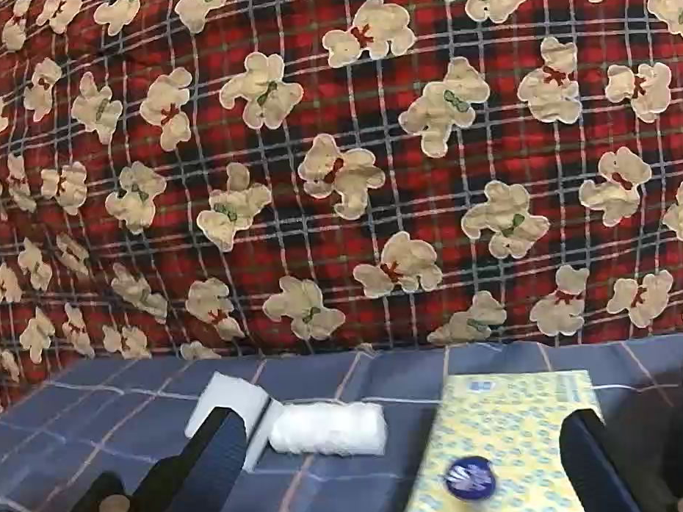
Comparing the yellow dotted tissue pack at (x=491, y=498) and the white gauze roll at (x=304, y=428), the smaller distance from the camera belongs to the yellow dotted tissue pack.
